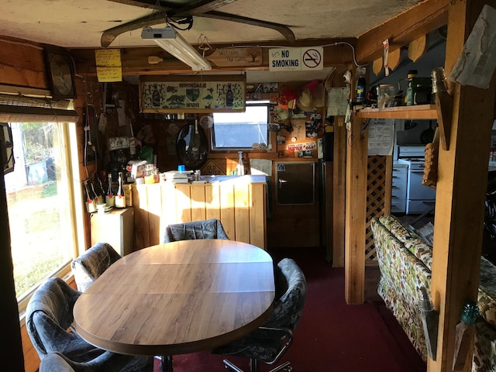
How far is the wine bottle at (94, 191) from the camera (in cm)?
363.7
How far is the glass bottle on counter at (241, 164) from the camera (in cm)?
501.2
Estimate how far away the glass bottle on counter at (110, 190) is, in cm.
376.3
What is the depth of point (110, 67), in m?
3.26
